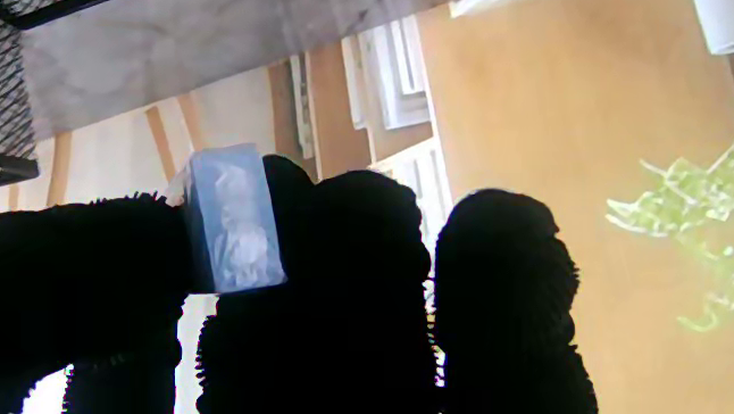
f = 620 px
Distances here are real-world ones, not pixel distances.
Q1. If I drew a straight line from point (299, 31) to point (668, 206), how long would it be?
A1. 0.234 m.

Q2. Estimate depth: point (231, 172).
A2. 0.091 m.

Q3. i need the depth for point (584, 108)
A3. 0.386 m.

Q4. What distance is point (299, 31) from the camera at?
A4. 0.399 m.

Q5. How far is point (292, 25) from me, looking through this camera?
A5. 0.388 m.

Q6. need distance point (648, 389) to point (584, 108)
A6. 0.157 m.

